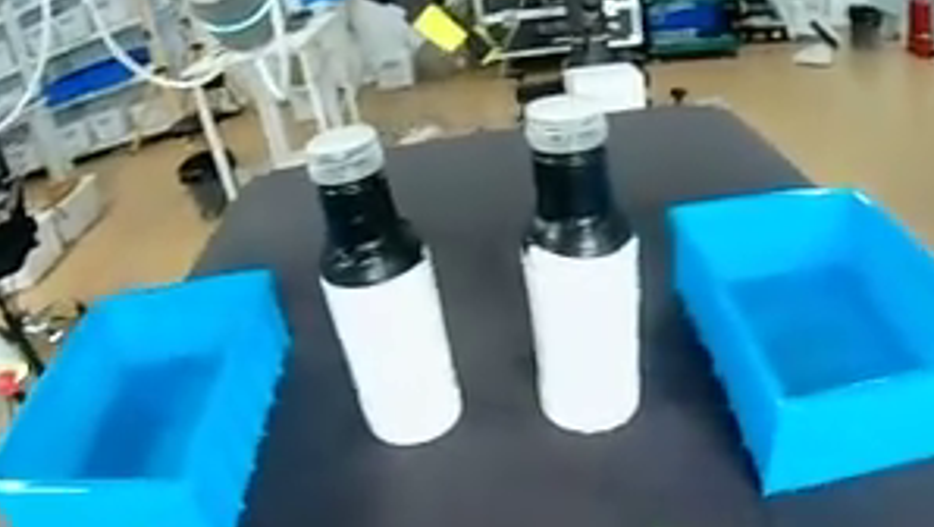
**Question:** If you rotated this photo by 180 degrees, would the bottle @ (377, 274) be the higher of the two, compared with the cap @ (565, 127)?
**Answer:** yes

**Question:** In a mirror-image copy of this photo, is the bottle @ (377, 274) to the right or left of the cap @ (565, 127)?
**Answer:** right

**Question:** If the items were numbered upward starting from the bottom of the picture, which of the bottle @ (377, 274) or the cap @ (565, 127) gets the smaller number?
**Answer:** the bottle

